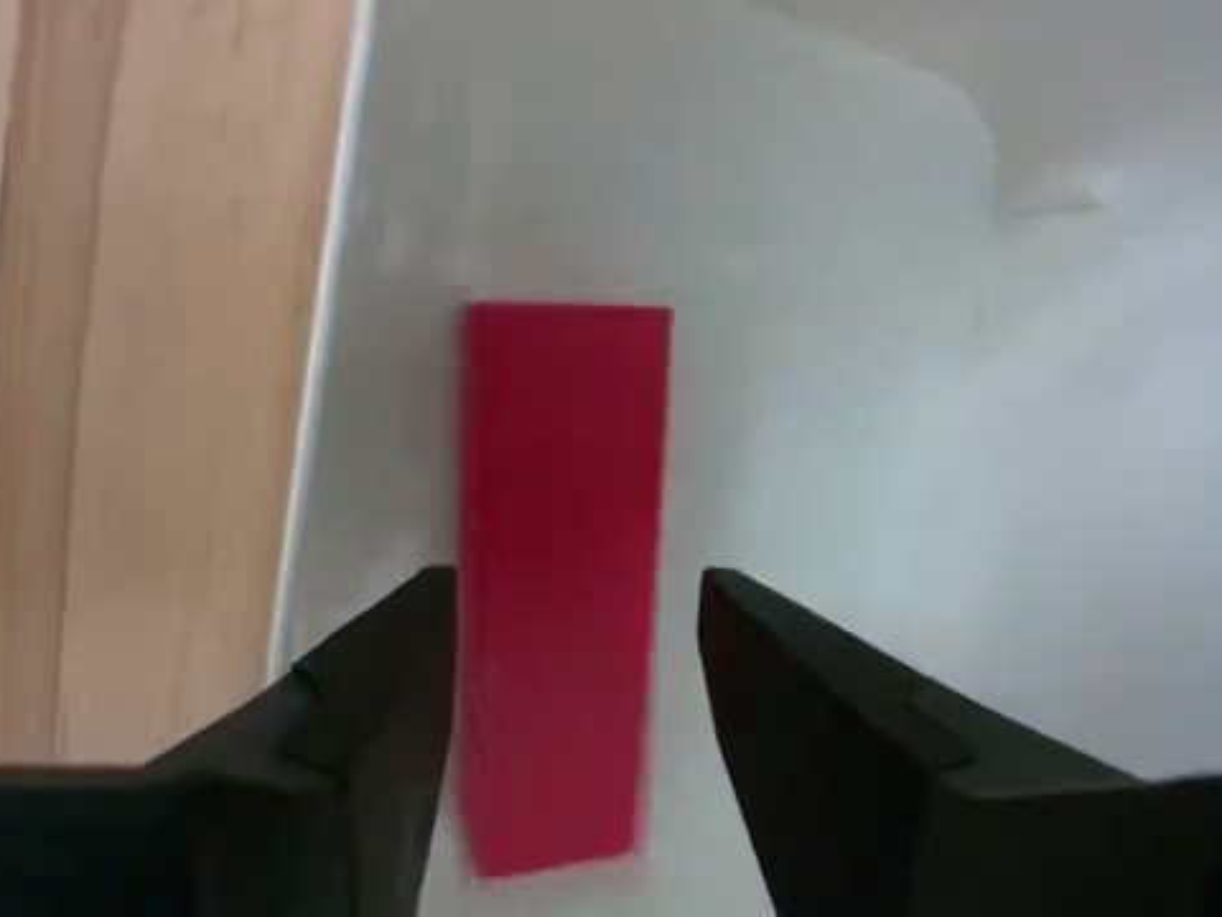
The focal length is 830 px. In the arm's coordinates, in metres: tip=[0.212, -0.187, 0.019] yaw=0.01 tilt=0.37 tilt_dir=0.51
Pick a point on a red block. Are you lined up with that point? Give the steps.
Red block: at (563, 574)
Where the gripper would land: (561, 584)
Offset right in the image: about 0.001 m
Offset up in the image: about 0.002 m
Image right, in the arm's axes = (cos(yaw), sin(yaw)) = (cos(0.01), sin(0.01)) = (1.000, 0.010)
Image up, in the arm's axes = (-sin(yaw), cos(yaw)) = (-0.010, 1.000)
Move = offset right * image right + offset up * image up = 0.001 * (1.000, 0.010) + 0.002 * (-0.010, 1.000) = (0.001, 0.002) m
New position = tip + move = (0.212, -0.187) + (0.001, 0.002) = (0.213, -0.185) m
Length of the move = sqrt(0.001^2 + 0.002^2) = 0.002 m
Lined up (within 0.02 m)? 0.002 < 0.02, so yes
